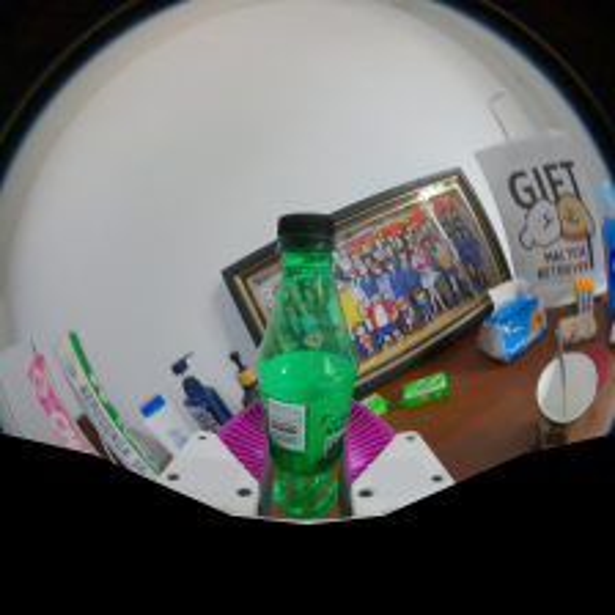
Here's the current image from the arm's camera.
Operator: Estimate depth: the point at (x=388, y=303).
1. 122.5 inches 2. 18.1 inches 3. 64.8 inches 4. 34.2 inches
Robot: 2
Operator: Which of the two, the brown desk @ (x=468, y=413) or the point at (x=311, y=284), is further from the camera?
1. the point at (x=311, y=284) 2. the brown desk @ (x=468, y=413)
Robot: 2
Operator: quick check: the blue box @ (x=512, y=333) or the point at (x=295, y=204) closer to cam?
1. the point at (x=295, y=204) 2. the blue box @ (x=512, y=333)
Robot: 2
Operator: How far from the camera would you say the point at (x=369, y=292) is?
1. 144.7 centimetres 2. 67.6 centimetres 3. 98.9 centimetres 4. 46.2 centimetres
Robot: 4
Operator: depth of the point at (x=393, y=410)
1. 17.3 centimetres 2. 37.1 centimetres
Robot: 2
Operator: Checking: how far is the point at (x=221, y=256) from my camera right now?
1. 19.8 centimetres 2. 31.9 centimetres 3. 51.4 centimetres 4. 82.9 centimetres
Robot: 3
